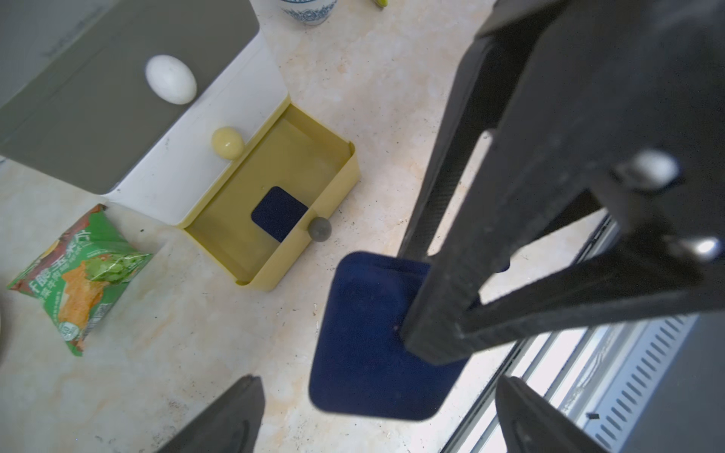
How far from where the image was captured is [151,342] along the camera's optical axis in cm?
31.2

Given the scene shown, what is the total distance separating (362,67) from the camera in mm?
396

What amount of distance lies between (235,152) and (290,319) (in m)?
0.189

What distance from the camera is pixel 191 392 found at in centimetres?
29.9

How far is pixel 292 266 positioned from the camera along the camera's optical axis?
1.078 feet

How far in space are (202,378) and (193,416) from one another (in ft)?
0.125

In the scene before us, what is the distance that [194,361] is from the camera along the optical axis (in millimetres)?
306

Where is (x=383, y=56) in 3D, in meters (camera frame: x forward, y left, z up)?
(0.399, -0.021, 0.272)

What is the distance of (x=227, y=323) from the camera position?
31.5 centimetres

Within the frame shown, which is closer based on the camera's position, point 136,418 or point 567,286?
point 567,286

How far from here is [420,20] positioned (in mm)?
413

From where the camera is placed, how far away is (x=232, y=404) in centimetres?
7.6

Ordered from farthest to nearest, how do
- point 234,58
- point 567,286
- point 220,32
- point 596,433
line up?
1. point 596,433
2. point 234,58
3. point 220,32
4. point 567,286

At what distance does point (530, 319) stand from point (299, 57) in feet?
1.550

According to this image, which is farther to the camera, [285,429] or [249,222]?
[249,222]

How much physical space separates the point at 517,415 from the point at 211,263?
0.362m

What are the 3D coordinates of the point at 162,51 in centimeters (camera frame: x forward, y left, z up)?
(18.5, 15.3, 12.9)
